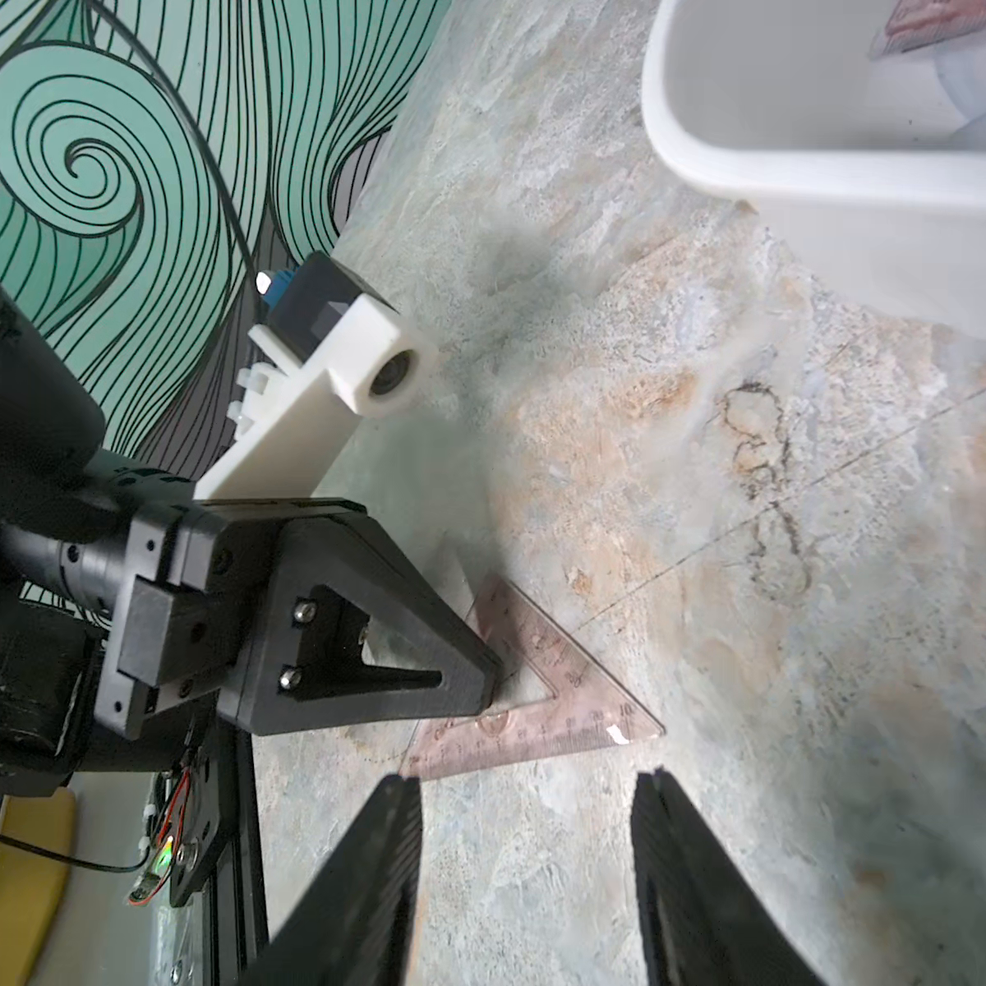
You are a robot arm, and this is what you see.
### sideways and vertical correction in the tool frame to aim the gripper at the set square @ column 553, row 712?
You'd move 1.0 centimeters to the right and 3.9 centimeters down.

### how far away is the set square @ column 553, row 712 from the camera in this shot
Its depth is about 16.1 centimeters.

